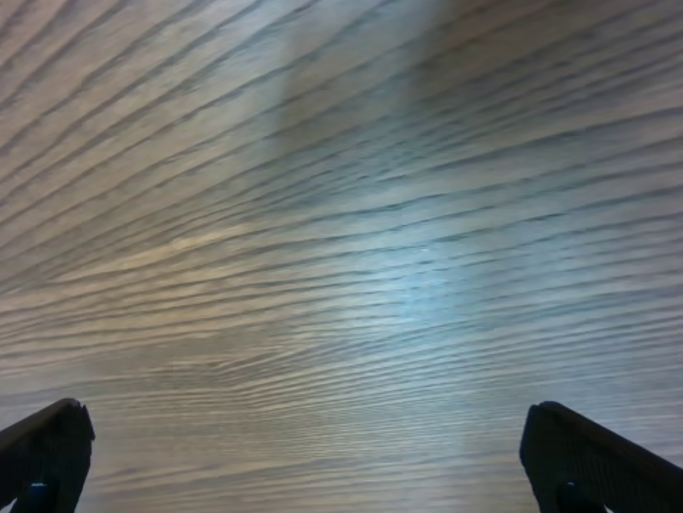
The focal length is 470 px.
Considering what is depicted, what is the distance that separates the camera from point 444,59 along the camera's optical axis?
138 millimetres

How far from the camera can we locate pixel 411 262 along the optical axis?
183 millimetres

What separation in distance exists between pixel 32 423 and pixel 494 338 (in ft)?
0.56

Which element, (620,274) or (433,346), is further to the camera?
(433,346)

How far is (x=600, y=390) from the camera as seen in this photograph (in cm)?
20.6

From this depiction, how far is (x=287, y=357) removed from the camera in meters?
0.23

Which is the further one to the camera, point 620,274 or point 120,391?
point 120,391

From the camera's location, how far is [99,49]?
151 mm

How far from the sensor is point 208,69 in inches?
5.91

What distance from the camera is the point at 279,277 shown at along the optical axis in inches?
7.82

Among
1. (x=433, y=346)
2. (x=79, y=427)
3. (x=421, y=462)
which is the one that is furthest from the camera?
(x=421, y=462)

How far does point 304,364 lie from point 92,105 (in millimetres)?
147

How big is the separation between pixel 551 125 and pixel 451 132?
0.03m

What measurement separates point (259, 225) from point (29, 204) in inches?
4.30

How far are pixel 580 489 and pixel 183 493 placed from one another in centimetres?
33.8

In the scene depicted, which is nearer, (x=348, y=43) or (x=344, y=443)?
(x=348, y=43)

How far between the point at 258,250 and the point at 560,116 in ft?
0.39

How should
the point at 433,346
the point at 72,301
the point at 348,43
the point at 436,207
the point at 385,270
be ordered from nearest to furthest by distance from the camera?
1. the point at 348,43
2. the point at 436,207
3. the point at 385,270
4. the point at 433,346
5. the point at 72,301

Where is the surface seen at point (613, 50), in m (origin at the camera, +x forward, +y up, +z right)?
(0.130, 0.056, 0.073)

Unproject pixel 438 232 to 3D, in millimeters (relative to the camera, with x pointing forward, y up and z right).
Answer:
(173, 9, 35)

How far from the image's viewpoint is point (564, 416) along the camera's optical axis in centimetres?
8.6

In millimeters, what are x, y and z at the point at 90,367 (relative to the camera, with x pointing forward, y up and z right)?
(267, -67, -150)

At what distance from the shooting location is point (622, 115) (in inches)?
5.50
